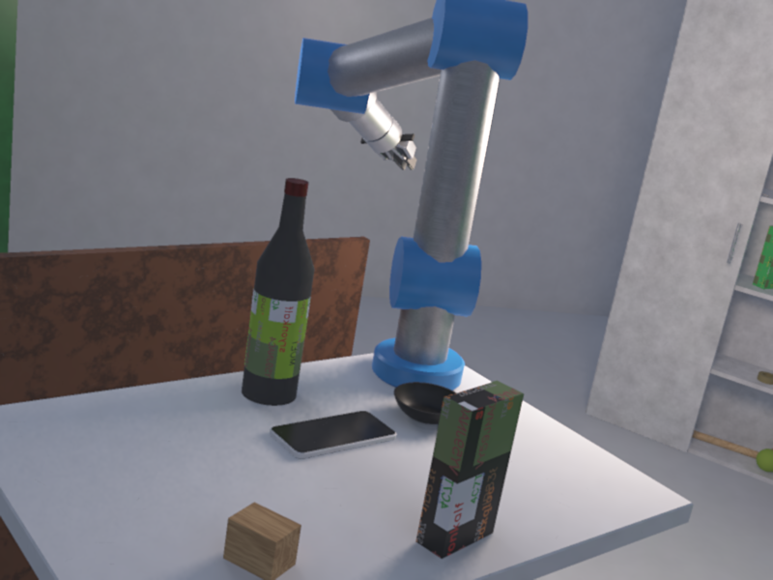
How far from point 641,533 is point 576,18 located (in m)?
2.967

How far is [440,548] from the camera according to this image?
1010 millimetres

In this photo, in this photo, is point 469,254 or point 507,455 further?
point 469,254

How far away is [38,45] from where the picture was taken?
3405 millimetres

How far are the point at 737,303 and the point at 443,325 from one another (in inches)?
76.17

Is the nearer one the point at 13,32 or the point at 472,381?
the point at 472,381

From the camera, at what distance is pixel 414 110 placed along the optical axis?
3.759 m

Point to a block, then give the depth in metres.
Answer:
[262,541], 0.921 metres

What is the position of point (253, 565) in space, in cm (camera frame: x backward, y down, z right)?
(-93.3, 26.7, -12.9)

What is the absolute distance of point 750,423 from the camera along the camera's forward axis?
3.094m

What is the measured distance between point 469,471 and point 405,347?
446mm

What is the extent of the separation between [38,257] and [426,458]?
621 mm

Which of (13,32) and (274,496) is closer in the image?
(274,496)

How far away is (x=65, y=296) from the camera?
4.627 feet

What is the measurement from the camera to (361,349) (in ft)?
11.218

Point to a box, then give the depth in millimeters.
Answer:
(469, 467), 989 millimeters

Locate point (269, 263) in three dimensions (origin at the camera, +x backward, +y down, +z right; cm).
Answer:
(-123.8, -3.4, -15.1)

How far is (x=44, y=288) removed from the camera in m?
1.387

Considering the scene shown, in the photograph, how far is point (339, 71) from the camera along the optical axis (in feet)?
4.890
